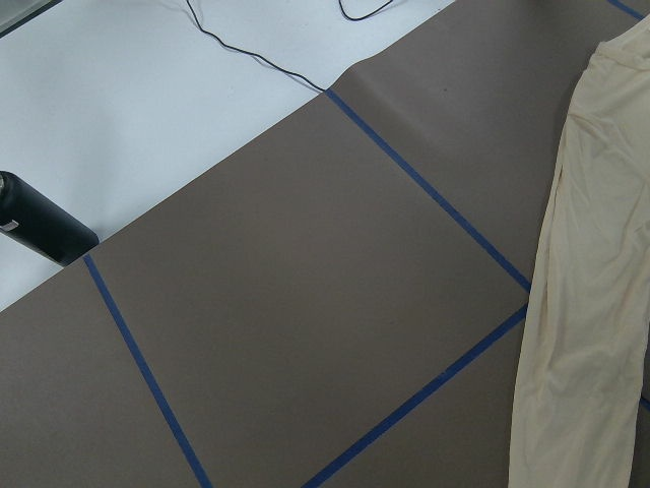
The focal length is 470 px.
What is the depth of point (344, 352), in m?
0.524
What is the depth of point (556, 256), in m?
0.528
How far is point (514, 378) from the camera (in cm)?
48.8
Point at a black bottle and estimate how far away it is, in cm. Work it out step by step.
Position in the image: (33, 221)
Edge pixels: (22, 243), (52, 202)
Apparent size = sqrt((52 - 22)^2 + (243 - 202)^2) = 51 px
Real size ≈ 6.8 cm
Distance = focal length * real size / apparent size = 470 * 6.8 / 51 = 62.7 cm
